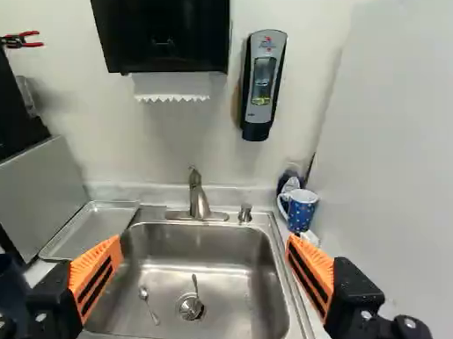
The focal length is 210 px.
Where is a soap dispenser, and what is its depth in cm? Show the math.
Pixel: (263, 82)
Edge pixels: (241, 83), (279, 87)
Apparent size = √((279 − 241)² + (87 − 83)²) = 38 px
Physical size ≈ 11.0 cm
Depth = focal length × physical size ÷ apparent size = 210 × 11.0 ÷ 38 = 60.8 cm
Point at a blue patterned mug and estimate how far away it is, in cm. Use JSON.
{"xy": [301, 211], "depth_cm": 69.4}
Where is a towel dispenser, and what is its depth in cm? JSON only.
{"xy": [160, 25], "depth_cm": 44.7}
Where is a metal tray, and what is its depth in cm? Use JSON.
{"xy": [92, 227], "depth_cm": 80.8}
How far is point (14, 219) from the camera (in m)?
0.577
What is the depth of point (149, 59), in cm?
48.4
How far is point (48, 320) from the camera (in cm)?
10.2
